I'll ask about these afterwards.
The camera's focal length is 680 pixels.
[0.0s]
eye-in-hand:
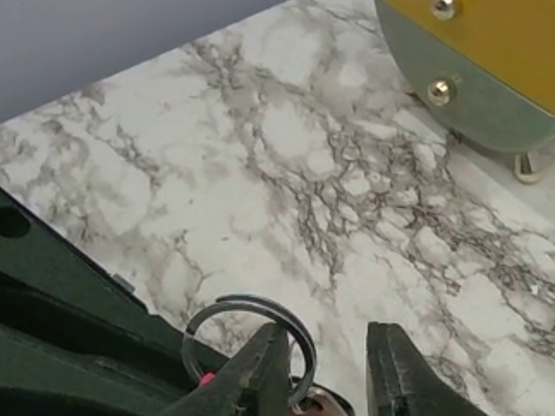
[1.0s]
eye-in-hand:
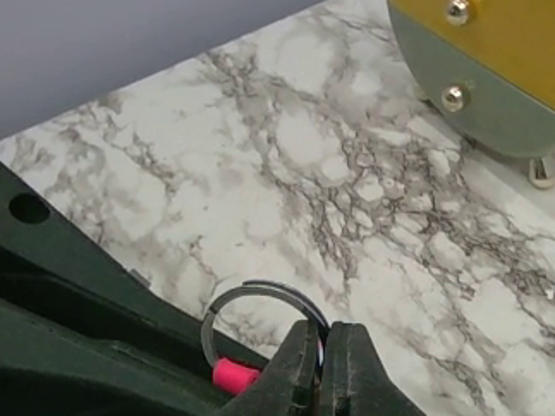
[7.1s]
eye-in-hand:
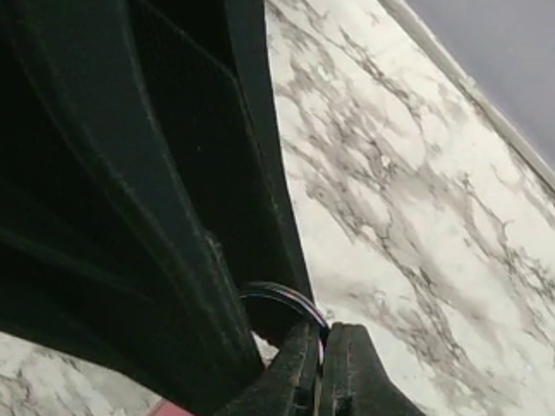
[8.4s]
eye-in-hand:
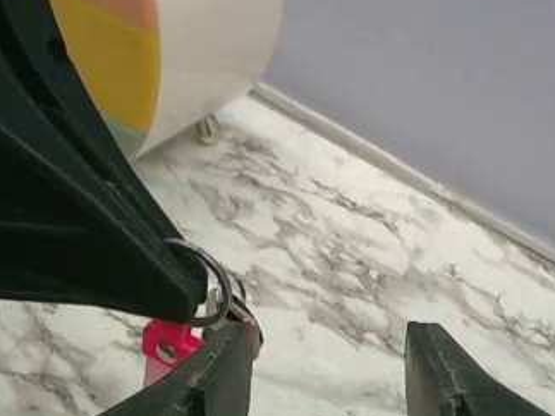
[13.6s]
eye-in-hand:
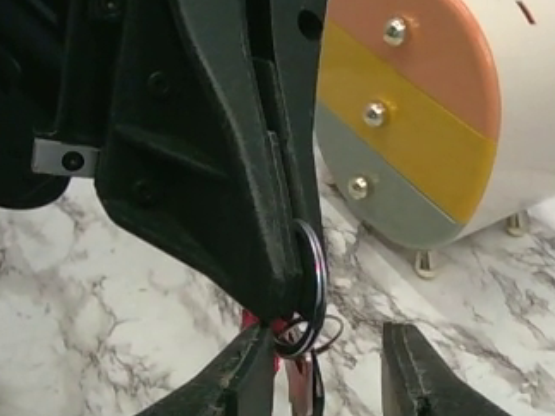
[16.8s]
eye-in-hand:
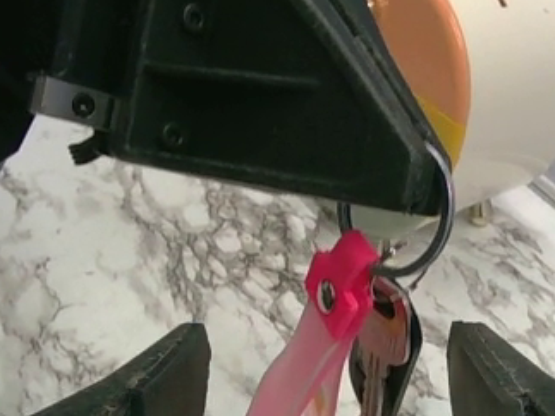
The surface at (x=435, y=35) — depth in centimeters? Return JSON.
{"estimate_cm": 46.4}
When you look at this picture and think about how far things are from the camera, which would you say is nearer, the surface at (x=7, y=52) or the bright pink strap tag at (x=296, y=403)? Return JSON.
{"estimate": "bright pink strap tag at (x=296, y=403)"}
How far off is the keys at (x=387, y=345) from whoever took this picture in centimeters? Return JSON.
{"estimate_cm": 15.6}
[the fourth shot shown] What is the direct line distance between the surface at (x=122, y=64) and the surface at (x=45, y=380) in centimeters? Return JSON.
{"estimate_cm": 22.1}
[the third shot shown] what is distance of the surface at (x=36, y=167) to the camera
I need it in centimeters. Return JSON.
{"estimate_cm": 11.9}
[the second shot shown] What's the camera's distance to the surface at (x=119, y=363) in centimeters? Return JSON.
{"estimate_cm": 15.4}
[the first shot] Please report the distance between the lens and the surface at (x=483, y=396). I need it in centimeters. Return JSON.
{"estimate_cm": 41.9}
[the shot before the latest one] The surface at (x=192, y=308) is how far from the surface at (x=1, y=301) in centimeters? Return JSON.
{"estimate_cm": 15.0}
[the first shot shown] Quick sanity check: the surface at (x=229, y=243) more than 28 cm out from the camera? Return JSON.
{"estimate": true}
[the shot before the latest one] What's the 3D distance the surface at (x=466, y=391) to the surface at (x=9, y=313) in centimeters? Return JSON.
{"estimate_cm": 51.7}
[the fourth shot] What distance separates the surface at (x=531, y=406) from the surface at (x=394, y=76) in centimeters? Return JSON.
{"estimate_cm": 64.8}
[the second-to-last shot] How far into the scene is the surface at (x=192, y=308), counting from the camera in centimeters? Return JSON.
{"estimate_cm": 56.9}
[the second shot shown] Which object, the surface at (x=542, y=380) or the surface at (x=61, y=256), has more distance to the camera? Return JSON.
{"estimate": "surface at (x=542, y=380)"}
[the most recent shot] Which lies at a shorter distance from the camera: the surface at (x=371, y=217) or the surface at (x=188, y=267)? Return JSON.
{"estimate": "surface at (x=371, y=217)"}
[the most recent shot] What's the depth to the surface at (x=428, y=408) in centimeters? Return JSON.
{"estimate_cm": 49.2}
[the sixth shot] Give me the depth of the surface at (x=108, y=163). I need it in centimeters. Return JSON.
{"estimate_cm": 66.0}
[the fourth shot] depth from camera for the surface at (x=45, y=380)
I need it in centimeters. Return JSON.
{"estimate_cm": 45.7}
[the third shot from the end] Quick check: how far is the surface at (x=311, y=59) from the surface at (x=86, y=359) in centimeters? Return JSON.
{"estimate_cm": 42.5}
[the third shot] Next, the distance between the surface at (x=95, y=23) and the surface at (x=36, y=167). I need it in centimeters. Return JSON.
{"estimate_cm": 3.4}
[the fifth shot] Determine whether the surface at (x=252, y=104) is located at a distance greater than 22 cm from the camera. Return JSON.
{"estimate": false}
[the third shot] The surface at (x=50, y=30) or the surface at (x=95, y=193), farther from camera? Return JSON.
{"estimate": "surface at (x=95, y=193)"}
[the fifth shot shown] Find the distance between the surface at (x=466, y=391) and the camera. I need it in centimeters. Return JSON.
{"estimate_cm": 9.7}
